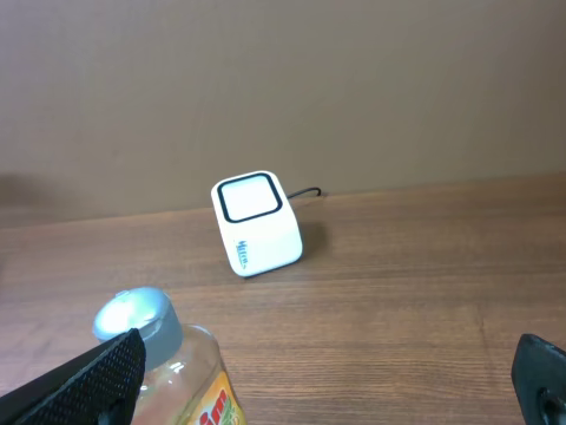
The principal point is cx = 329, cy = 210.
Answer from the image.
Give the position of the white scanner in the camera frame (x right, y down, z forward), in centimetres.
(-8.4, 1.4, 45.1)
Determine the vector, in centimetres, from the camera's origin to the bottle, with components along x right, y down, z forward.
(-6.3, 8.2, 16.9)
